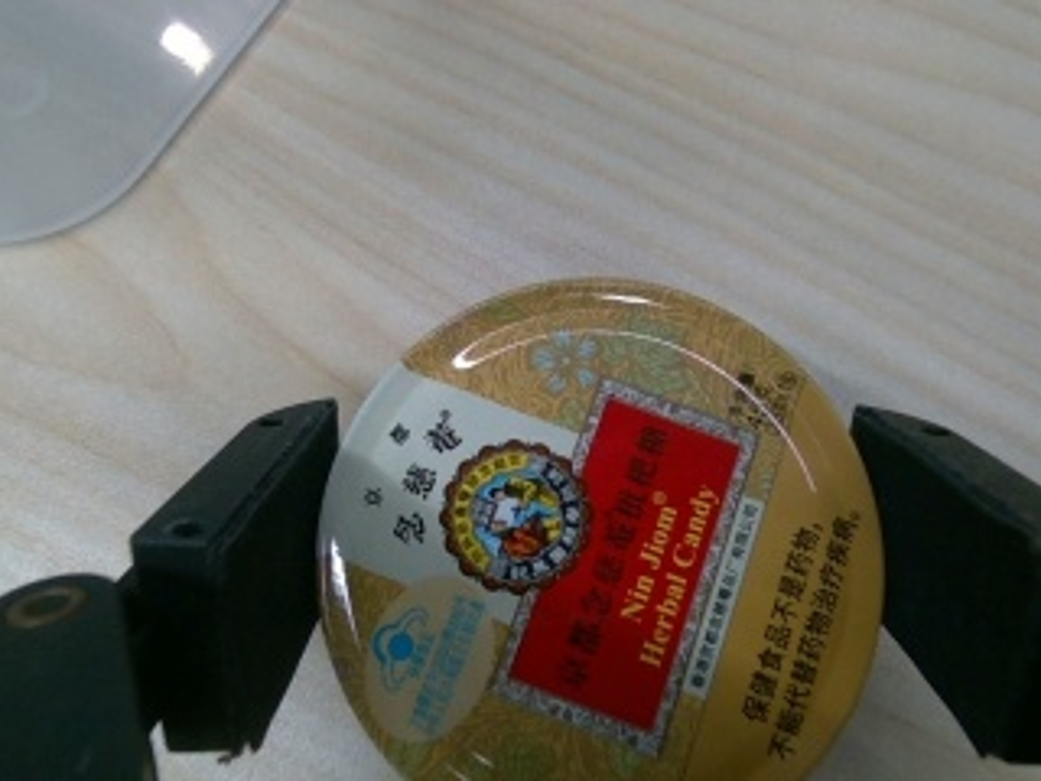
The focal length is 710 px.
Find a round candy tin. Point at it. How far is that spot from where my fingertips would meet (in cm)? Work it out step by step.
Where the fingertips would meet: at (575, 431), depth ≈ 11.2 cm
Round candy tin: at (603, 571), depth ≈ 7.2 cm
Ahead = object depth − fingertip depth = 7.2 − 11.2 = -4.0 cm
Right of the fingertips ≈ 0.0 cm
Down from the fingertips ≈ 1.2 cm
Straight-line distance = √(ahead² + right² + down²) = √((-4.0)² + 0.0² + 1.2²) = 4.2 cm
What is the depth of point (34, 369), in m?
0.11
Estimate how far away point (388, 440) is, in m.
0.07
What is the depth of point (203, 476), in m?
0.07
